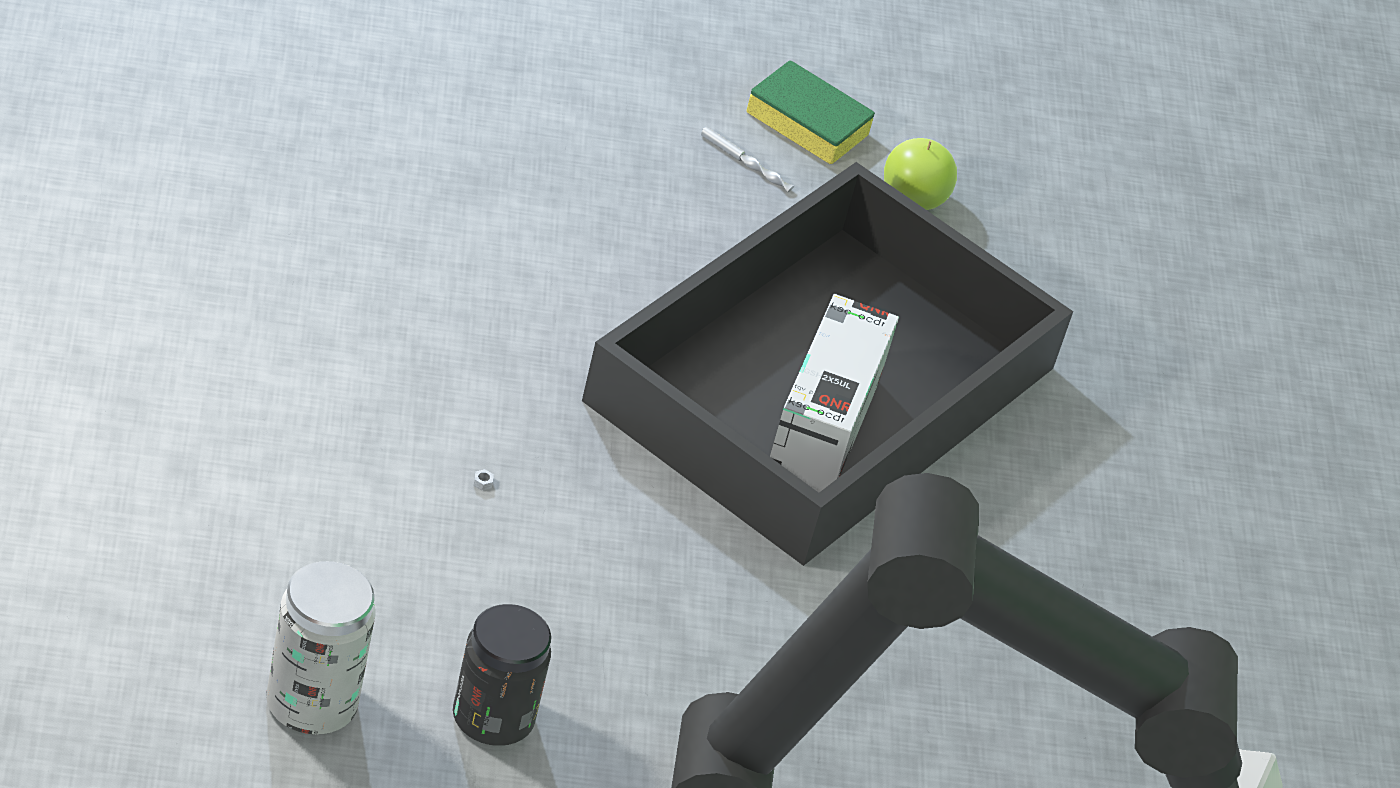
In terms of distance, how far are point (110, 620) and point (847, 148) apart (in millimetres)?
957

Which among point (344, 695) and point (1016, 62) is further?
point (1016, 62)

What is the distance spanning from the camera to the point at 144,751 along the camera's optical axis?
3.019 meters

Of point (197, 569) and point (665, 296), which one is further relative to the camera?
point (665, 296)

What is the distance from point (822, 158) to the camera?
12.080ft

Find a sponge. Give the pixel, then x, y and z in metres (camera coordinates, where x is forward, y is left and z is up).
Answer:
[810, 112], at (3.685, -0.108, 0.274)

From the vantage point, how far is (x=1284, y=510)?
345.8 cm

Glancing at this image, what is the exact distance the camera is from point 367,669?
3.122 metres

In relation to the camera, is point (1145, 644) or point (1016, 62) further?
point (1016, 62)

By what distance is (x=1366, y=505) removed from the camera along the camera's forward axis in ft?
11.426

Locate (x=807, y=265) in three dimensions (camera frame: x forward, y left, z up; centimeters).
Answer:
(356.9, -10.1, 12.1)

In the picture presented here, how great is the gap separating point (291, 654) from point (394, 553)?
23.8 cm

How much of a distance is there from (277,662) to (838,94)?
97.7cm

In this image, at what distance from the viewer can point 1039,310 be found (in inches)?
137.53

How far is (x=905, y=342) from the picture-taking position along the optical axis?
3.518m

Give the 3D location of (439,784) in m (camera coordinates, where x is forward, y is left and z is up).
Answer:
(3.051, 0.210, -0.315)

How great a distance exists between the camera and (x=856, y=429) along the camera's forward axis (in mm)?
3375

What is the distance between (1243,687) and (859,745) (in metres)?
0.365
